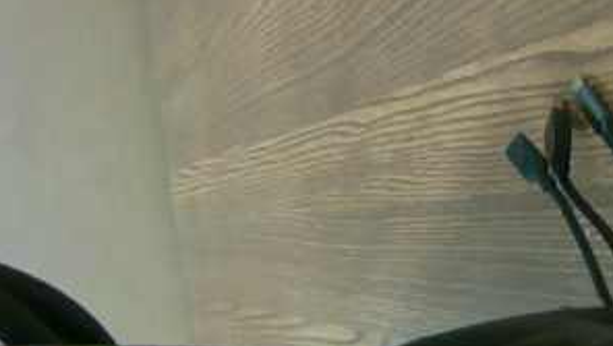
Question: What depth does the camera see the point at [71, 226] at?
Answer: 893 mm

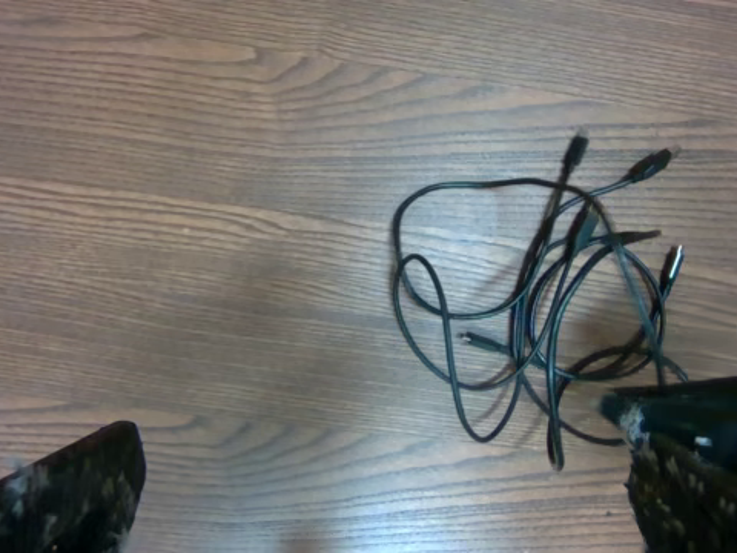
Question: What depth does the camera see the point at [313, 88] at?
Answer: 389 mm

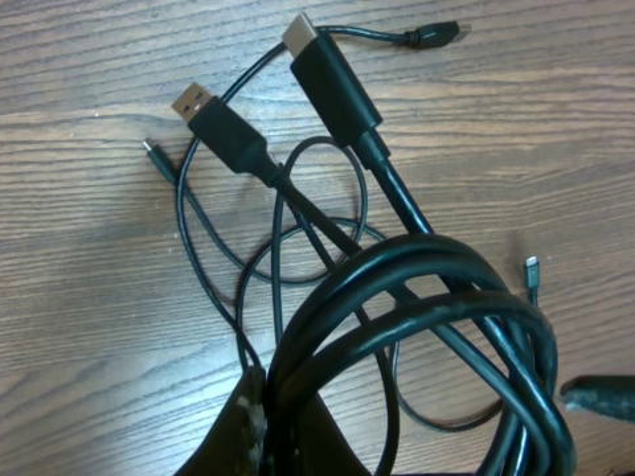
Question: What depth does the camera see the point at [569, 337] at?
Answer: 373 mm

